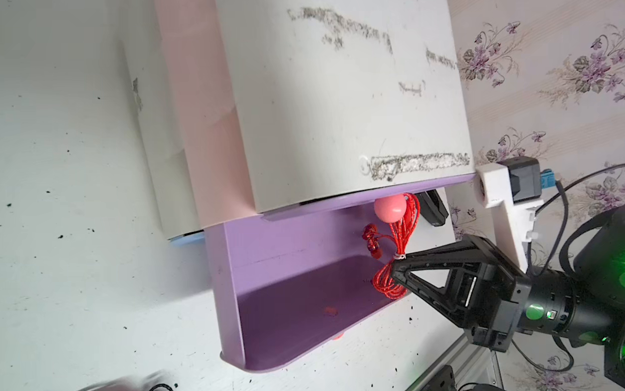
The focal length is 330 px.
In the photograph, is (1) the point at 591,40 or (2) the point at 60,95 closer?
(2) the point at 60,95

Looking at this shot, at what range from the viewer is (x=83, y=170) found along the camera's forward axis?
11.78 inches

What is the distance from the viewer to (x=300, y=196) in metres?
0.17

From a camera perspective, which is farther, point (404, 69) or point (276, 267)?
point (276, 267)

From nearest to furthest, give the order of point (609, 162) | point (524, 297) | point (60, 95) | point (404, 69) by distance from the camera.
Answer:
point (404, 69), point (524, 297), point (60, 95), point (609, 162)

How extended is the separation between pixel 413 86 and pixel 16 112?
29.3 cm

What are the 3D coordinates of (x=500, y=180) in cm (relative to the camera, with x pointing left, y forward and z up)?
(-15.8, 26.7, 1.1)

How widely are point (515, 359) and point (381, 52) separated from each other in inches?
31.02

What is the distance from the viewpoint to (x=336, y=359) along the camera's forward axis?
423 mm

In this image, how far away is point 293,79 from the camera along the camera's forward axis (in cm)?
16.6

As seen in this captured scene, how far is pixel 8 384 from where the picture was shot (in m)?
0.24

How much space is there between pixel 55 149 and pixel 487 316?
0.37 metres

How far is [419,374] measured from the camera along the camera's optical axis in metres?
0.53

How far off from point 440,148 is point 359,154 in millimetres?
94

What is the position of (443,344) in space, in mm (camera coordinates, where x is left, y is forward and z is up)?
(-250, 594, -266)

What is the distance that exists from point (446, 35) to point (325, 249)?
0.691ft

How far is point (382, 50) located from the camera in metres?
0.20

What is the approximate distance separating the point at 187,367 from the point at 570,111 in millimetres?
740

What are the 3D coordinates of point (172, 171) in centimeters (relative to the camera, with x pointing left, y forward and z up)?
(10.5, 27.5, 1.6)

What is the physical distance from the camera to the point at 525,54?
654 millimetres

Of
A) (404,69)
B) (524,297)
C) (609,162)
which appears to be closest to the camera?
(404,69)

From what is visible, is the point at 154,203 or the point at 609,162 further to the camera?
the point at 609,162

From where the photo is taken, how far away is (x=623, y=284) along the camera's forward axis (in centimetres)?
23.1
